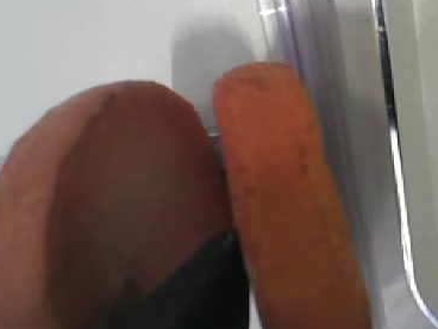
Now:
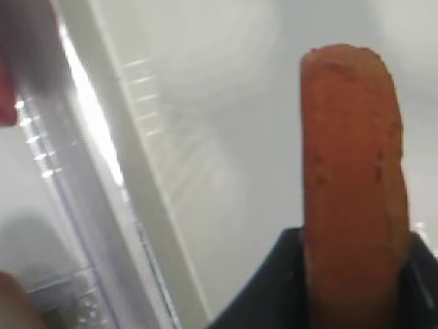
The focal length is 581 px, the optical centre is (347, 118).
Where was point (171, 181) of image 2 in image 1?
[429, 25]
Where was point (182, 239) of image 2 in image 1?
[421, 117]
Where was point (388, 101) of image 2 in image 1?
moved
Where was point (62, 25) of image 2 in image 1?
out of view
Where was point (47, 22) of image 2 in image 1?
out of view
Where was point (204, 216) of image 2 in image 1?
out of view
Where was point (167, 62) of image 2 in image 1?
out of view
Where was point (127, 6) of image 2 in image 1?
out of view
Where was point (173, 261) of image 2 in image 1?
[401, 146]
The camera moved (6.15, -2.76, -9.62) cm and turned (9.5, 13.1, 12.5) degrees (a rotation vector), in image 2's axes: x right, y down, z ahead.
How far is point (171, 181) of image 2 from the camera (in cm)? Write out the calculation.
Same point in image 1: (429, 25)
Lens distortion: small
Corrected for the turn = (429, 25) rotated by (-9.5, -13.1, -12.5) degrees = (285, 121)
Parallax in x = 285 - 171 = 114 px
Pixels from centre = 285 - 347 = -62 px
Depth = (focal length * move right - pixels from centre * move ahead) / parallax = (581 * 6.15 - (-62) * (-9.62)) / 114 = (3573.15 - 596.44) / 114 = 2976.71 / 114 = 26.1 cm
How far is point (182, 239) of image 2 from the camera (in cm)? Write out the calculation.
Same point in image 1: (421, 117)
Lens distortion: small
Corrected for the turn = (421, 117) rotated by (-9.5, -13.1, -12.5) degrees = (297, 212)
Parallax in x = 297 - 182 = 115 px
Pixels from centre = 297 - 347 = -50 px
Depth = (focal length * move right - pixels from centre * move ahead) / parallax = (581 * 6.15 - (-50) * (-9.62)) / 115 = (3573.15 - 481) / 115 = 3092.15 / 115 = 26.9 cm
